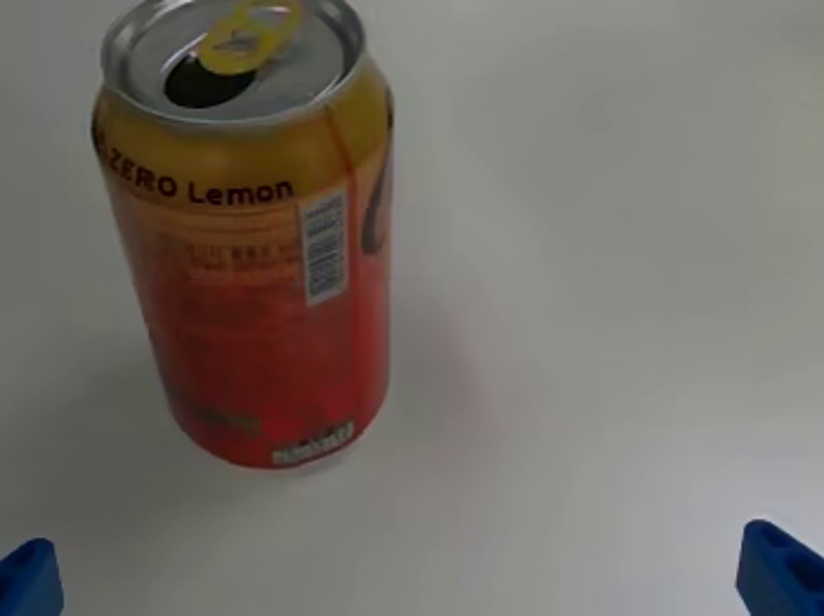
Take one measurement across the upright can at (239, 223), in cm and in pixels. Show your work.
True size ≈ 6.1 cm
Edges: (116, 223), (390, 223)
Size in pixels = 390 - 116 = 274 px
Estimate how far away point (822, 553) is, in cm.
25.3
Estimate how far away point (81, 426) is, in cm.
26.9
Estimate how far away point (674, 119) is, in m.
0.383
